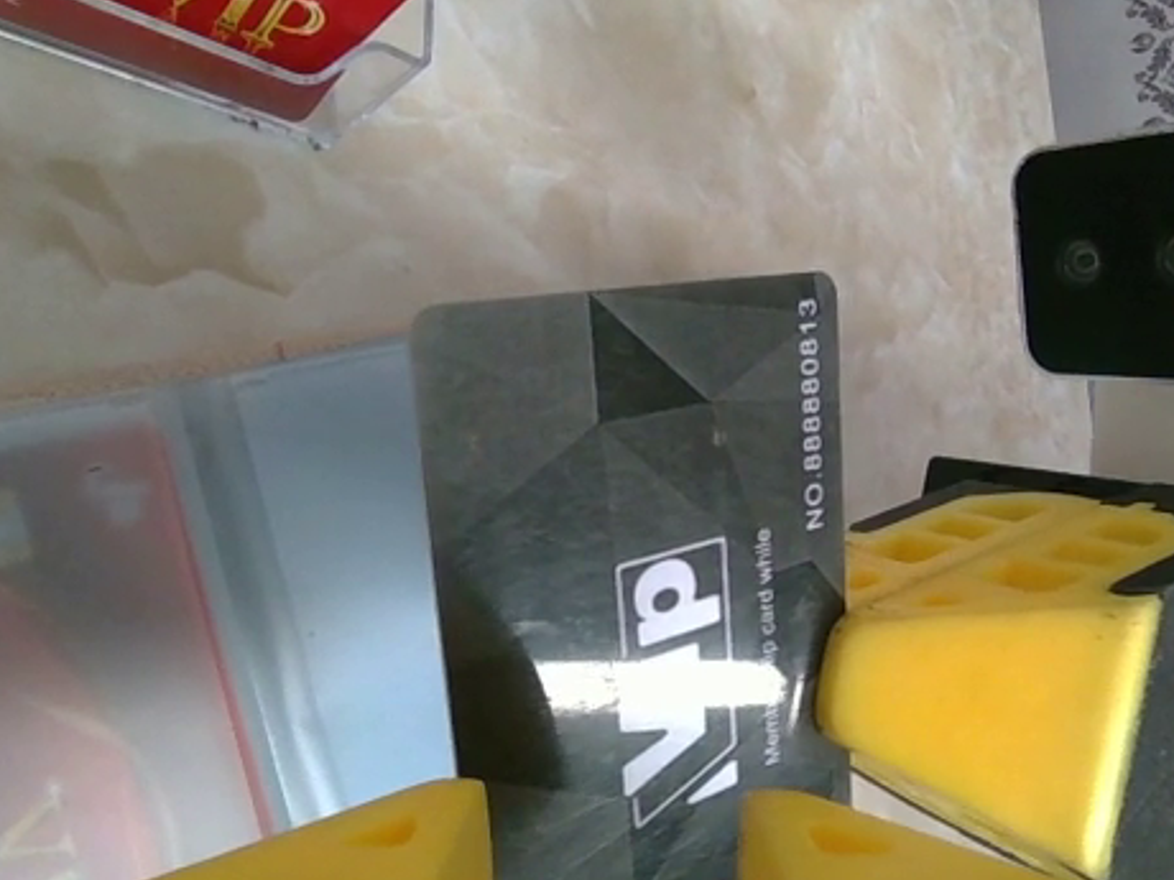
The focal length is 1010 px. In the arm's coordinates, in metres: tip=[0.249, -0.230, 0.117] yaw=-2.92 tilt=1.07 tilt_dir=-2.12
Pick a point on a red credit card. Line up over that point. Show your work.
Red credit card: at (42, 692)
Where the gripper would land: (530, 824)
Error right in the picture ≈ -0.014 m
Error up in the picture ≈ 0.012 m
Picture right, in the arm's axes = (cos(yaw), sin(yaw)) = (cos(-2.92), sin(-2.92)) = (-0.976, -0.220)
Picture up, in the arm's axes = (-sin(yaw), cos(yaw)) = (0.220, -0.976)
Move = error right × picture right + error up × picture up = -0.014 × (-0.976, -0.220) + 0.012 × (0.220, -0.976) = (0.016, -0.009) m
Target = tip + move = (0.249, -0.230) + (0.016, -0.009) = (0.265, -0.239) m
Distance to move = √(0.016² + (-0.009)²) = 0.018 m
Already lined up (within 0.02 m)? 0.018 < 0.02, so yes
